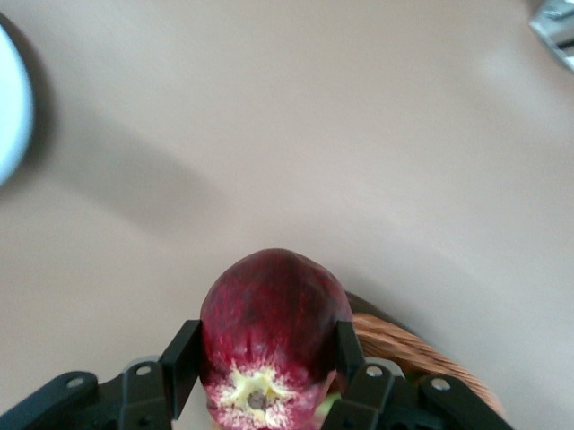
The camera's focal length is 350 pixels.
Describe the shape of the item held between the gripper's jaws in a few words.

Rounded, slightly oval

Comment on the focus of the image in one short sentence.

The image is somewhat soft and lacks crisp detail.

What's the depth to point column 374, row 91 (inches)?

14.0

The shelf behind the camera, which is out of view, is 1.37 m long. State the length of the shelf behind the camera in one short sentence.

The shelf behind the camera is 1.37 m long.

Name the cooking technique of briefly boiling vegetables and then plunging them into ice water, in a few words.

Blanching

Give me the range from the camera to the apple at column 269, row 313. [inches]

5.3

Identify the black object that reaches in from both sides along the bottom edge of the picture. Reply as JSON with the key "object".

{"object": "robot gripper"}

